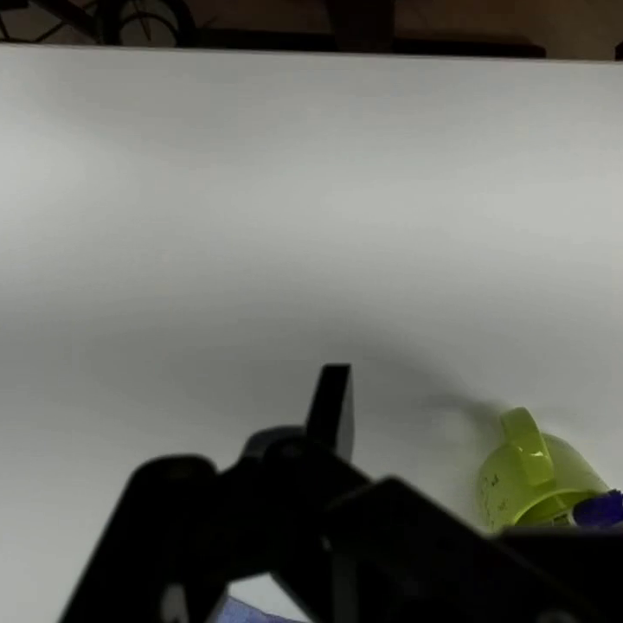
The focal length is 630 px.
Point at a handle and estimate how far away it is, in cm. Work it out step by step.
Position in the image: (517, 422)
Endpoints: (510, 411), (545, 481)
Apparent size = sqrt((545 - 510)**2 + (481 - 411)**2) = 78 px
Physical size ~ 4.8 cm
Depth = focal length * physical size / apparent size = 630 * 4.8 / 78 = 38.8 cm
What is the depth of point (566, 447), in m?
0.44
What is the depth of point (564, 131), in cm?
43.1
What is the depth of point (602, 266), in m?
0.45
